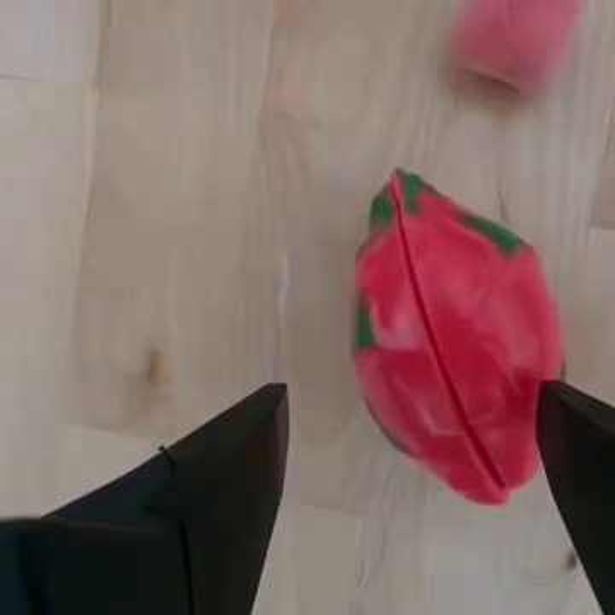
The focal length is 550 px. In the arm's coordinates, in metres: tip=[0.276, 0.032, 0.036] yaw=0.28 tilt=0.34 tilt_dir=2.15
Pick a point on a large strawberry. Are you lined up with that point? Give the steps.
Large strawberry: pixel (455, 327)
Going straight down, the gripper lands at: (412, 401)
Error right in the image: about 0.009 m
Error up in the image: about 0.015 m
Image right, in the arm's axes = (cos(yaw), sin(yaw)) = (cos(0.28), sin(0.28)) = (0.961, 0.276)
Image up, in the arm's axes = (-sin(yaw), cos(yaw)) = (-0.276, 0.961)
Move = error right * image right + error up * image up = 0.009 * (0.961, 0.276) + 0.015 * (-0.276, 0.961) = (0.005, 0.017) m
Goal = tip + move = (0.276, 0.032) + (0.005, 0.017) = (0.281, 0.049) m
Length of the move = sqrt(0.005^2 + 0.017^2) = 0.018 m
Lined up (within 0.02 m)? 0.018 < 0.02, so yes
